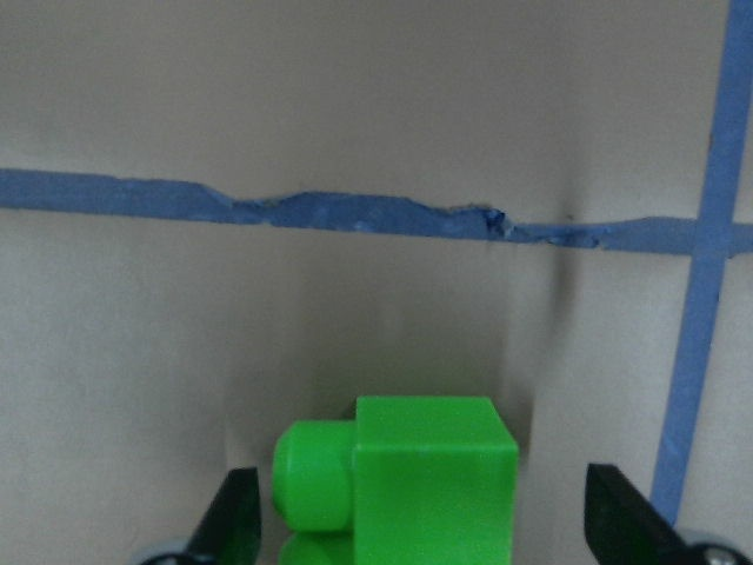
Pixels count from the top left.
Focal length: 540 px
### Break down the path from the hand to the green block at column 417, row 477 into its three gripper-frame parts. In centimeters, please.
left 0.3, up 1.8 and back 3.5

